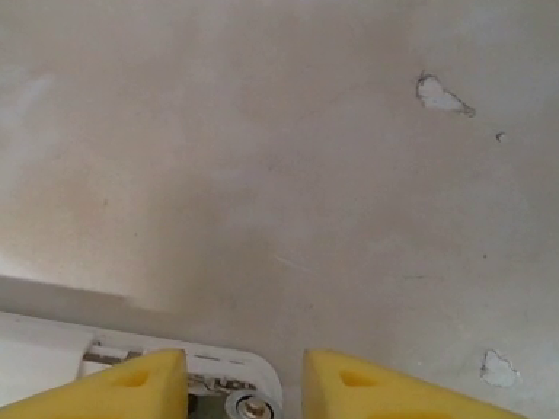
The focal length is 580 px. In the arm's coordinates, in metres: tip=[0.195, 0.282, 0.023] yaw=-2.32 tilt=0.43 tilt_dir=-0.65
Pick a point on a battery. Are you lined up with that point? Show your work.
Battery: pixel (252, 418)
Going straight down, the gripper lands at: (248, 346)
Offset right in the image ~ 0.001 m
Offset up in the image ~ -0.007 m
Image right, in the arm's axes = (cos(yaw), sin(yaw)) = (cos(-2.32), sin(-2.32)) = (-0.681, -0.732)
Image up, in the arm's axes = (-sin(yaw), cos(yaw)) = (0.732, -0.681)
Move = offset right * image right + offset up * image up = 0.001 * (-0.681, -0.732) + (-0.007) * (0.732, -0.681) = (-0.006, 0.004) m
Goal = tip + move = (0.195, 0.282) + (-0.006, 0.004) = (0.189, 0.286) m
Distance to move = sqrt((-0.006)**2 + 0.004**2) = 0.007 m
Lined up (within 0.02 m)? 0.007 < 0.02, so yes
